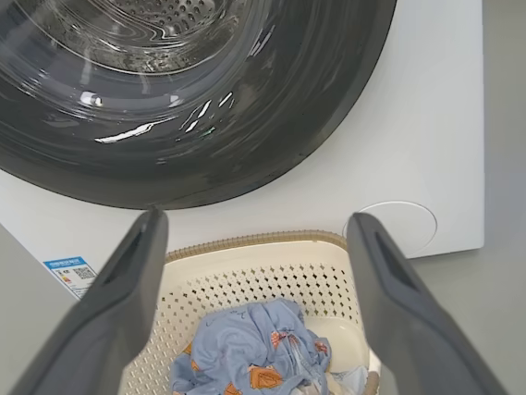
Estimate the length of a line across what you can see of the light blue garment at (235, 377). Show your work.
Real size ≈ 16.5 cm
Endpoints: (181, 393), (329, 351)
Size in pixels = √((329 − 181)² + (393 − 351)²) = 154 px
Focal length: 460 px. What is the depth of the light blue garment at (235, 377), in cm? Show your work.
Distance from the camera = focal length × real size / size in pixels = 460 × 16.5 / 154 = 49.3 cm
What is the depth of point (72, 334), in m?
0.07
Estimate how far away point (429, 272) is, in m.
0.54
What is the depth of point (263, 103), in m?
0.39
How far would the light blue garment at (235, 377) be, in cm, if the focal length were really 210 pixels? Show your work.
Distance from the camera = focal length × real size / size in pixels = 210 × 16.5 / 154 = 22.5 cm
